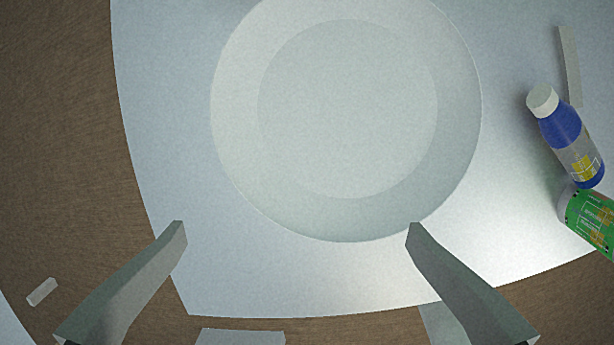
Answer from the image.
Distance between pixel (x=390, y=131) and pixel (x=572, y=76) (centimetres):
21 cm
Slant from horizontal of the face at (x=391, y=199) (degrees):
23°
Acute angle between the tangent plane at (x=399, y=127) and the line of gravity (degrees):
90°
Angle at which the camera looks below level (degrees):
73°
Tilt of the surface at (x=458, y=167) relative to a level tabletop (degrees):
34°
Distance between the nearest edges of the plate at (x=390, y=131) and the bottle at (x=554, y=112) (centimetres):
5 cm
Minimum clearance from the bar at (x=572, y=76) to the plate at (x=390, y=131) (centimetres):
13 cm
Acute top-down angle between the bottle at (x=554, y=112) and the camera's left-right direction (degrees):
33°
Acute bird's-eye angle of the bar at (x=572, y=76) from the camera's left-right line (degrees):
75°
